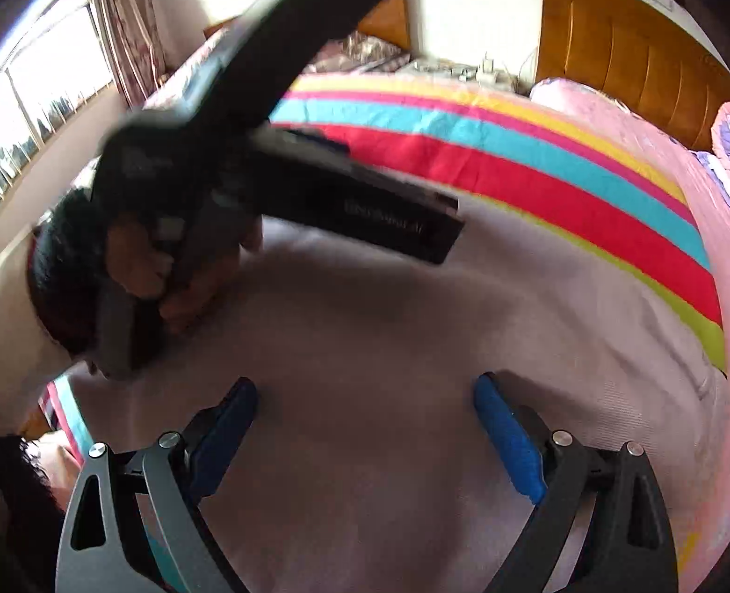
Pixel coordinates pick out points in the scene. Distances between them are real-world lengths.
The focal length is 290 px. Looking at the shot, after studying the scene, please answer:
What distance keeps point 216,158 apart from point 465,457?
0.14 m

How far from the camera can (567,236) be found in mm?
153

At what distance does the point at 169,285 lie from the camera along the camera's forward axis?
10.4 cm

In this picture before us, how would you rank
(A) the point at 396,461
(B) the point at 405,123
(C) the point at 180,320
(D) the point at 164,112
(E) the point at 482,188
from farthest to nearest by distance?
1. (B) the point at 405,123
2. (E) the point at 482,188
3. (C) the point at 180,320
4. (A) the point at 396,461
5. (D) the point at 164,112

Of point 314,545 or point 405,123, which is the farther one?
point 405,123

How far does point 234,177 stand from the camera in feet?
0.27

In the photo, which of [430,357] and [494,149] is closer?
[430,357]

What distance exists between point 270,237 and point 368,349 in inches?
3.55

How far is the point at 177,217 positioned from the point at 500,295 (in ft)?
0.45

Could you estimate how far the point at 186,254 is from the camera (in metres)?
0.10

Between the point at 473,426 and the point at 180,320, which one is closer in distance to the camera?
the point at 473,426

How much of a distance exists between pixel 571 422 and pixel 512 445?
0.131ft

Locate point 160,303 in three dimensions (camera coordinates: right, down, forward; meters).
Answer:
(-0.095, 0.003, 0.110)

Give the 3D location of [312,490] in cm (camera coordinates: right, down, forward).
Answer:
(-2.1, 7.6, 9.4)

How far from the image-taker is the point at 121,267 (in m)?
0.08

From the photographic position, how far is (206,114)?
68mm

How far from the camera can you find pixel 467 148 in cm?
20.8

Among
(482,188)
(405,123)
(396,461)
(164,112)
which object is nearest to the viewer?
(164,112)

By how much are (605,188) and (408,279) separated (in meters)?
0.21

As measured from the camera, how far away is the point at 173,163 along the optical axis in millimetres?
70

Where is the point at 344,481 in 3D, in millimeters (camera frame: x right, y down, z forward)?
(-8, 70, 94)

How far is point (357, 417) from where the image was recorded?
10.5 cm

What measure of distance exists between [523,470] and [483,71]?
126.9cm
